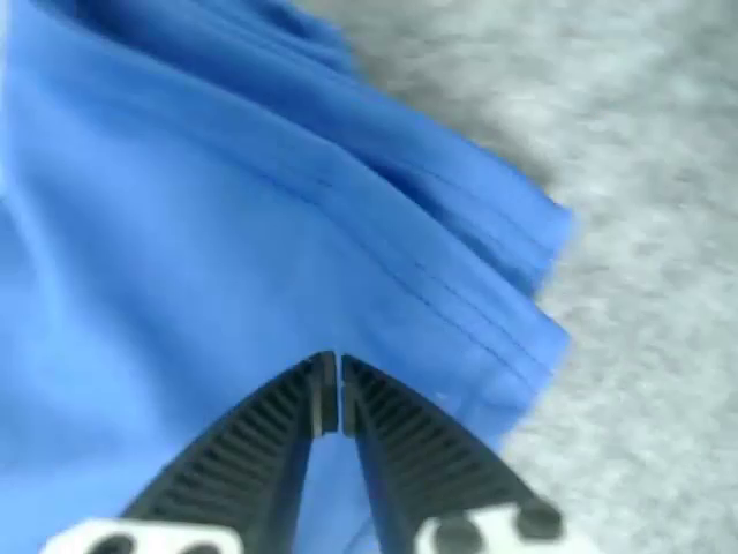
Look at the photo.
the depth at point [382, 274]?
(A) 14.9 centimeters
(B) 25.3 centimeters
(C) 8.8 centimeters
(A) 14.9 centimeters
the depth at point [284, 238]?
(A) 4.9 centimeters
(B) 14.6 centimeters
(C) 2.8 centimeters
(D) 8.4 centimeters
(B) 14.6 centimeters
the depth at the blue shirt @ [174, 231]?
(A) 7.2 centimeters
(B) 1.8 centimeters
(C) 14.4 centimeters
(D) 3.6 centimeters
(C) 14.4 centimeters
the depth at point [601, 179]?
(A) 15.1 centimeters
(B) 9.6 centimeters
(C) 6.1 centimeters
(A) 15.1 centimeters
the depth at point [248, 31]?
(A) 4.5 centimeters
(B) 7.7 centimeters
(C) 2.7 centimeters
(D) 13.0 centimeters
(D) 13.0 centimeters
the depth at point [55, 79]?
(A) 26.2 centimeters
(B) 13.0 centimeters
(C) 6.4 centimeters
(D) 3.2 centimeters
(B) 13.0 centimeters
